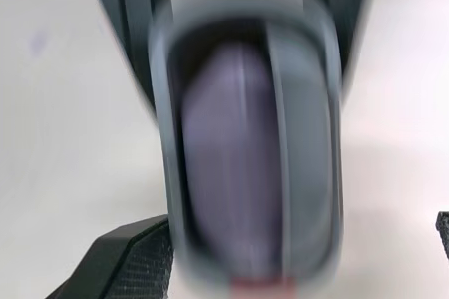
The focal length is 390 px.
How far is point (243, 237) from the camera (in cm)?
7.6
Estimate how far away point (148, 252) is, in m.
0.082
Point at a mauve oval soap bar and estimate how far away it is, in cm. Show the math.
Pixel: (229, 117)
Edge pixels: (223, 45), (241, 277)
Apparent size = √((241 − 223)² + (277 − 45)²) = 233 px
Physical size ≈ 4.7 cm
Depth = focal length × physical size ÷ apparent size = 390 × 4.7 ÷ 233 = 7.9 cm
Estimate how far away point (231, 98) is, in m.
0.077
